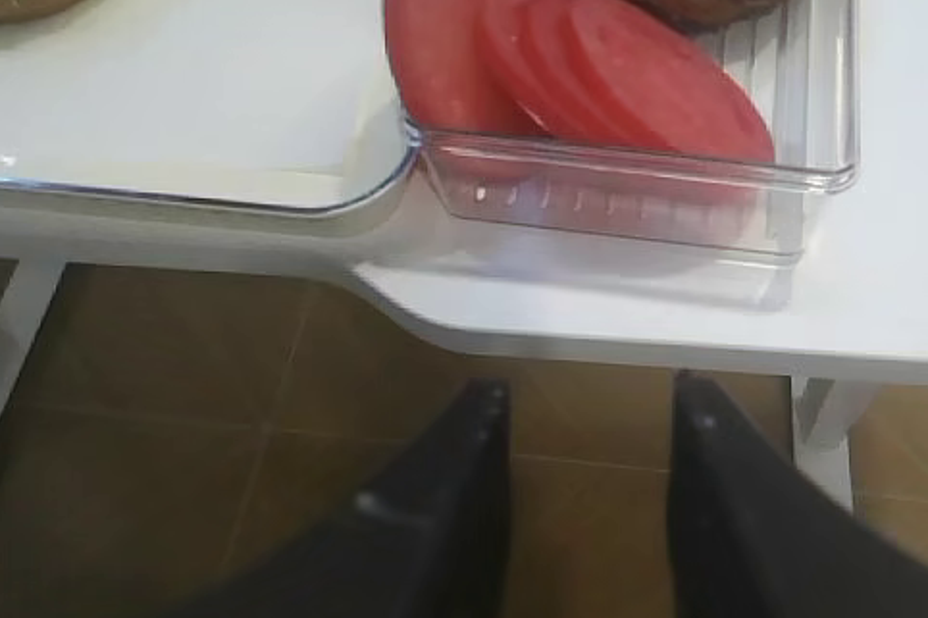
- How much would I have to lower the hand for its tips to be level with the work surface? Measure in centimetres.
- 14.5 cm
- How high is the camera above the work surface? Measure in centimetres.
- 26.3 cm
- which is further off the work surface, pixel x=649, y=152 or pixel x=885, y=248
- pixel x=649, y=152
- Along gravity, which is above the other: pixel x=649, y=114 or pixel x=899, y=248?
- pixel x=649, y=114
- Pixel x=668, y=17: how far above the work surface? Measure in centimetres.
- 2.3 cm
